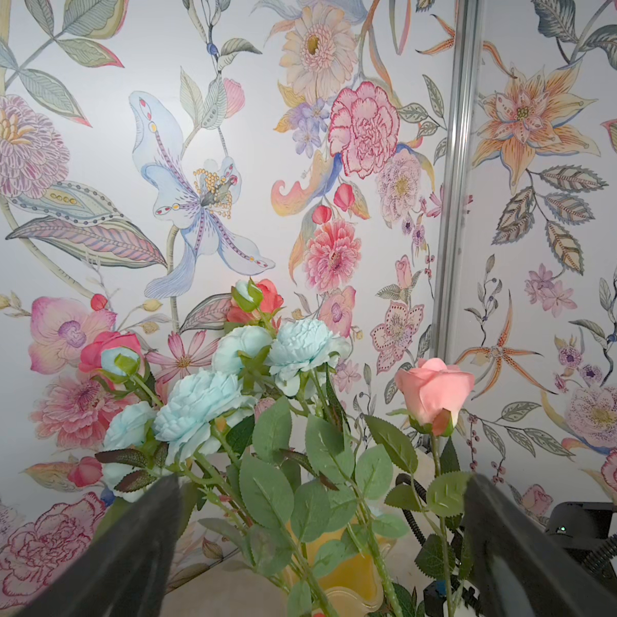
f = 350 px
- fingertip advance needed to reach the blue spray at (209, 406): 0.13 m
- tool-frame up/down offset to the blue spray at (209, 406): 0.09 m down
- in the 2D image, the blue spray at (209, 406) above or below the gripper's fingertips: above
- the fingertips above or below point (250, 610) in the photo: above
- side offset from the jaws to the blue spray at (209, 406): 0.08 m to the left
